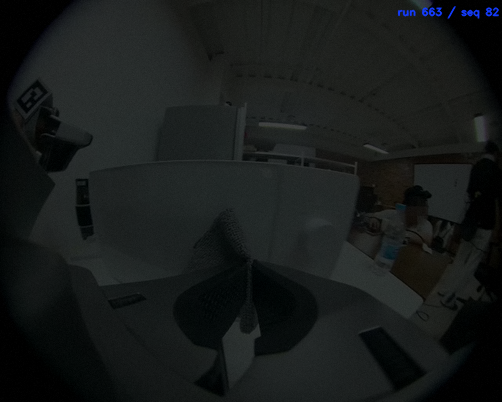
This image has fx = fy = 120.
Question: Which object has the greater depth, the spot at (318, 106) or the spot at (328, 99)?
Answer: The spot at (318, 106).

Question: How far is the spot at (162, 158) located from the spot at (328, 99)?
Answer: Around 295.5 centimeters.

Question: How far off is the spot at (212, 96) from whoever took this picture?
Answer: Around 122.2 centimeters.

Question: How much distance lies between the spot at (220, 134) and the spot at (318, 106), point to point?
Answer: Around 301.3 centimeters.

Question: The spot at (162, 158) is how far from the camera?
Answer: Around 67.4 centimeters.

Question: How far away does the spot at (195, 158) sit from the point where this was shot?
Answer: Around 70.3 centimeters.

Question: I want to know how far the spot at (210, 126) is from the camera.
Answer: Around 68.3 centimeters.

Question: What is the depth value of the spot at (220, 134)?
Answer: Around 69.6 centimeters.

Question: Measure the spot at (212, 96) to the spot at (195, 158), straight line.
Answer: Around 117.2 centimeters.

